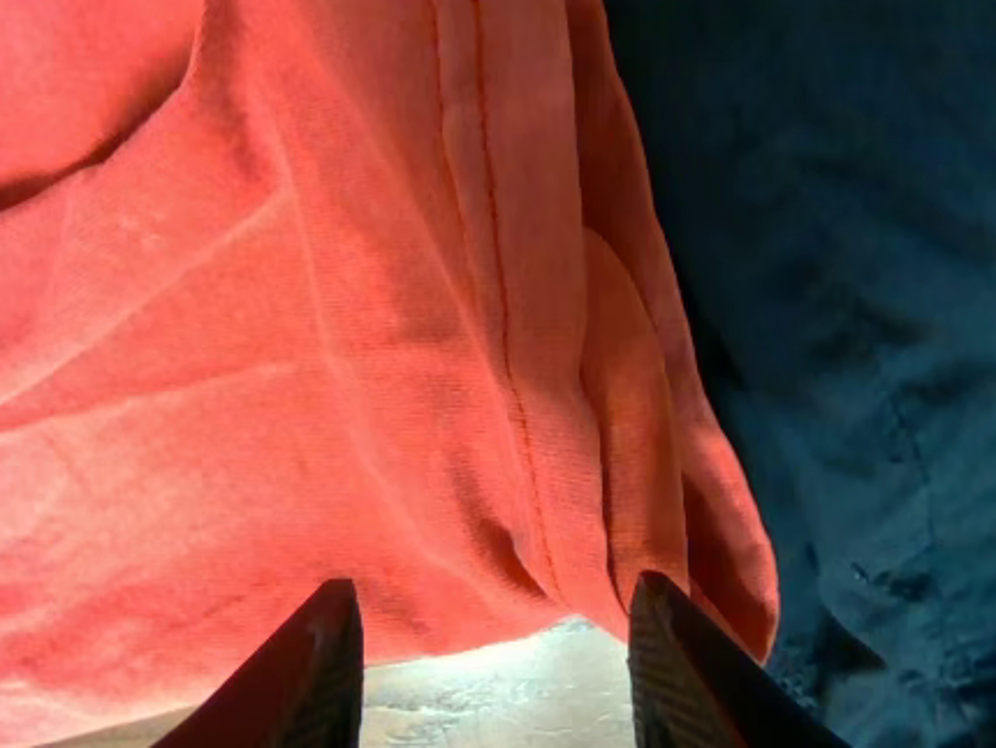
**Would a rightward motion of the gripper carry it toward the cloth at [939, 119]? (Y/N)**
Y

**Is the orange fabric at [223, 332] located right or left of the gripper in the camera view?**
Left

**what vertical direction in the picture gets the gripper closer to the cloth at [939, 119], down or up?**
Up

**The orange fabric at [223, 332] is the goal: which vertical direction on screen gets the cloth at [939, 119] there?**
Down

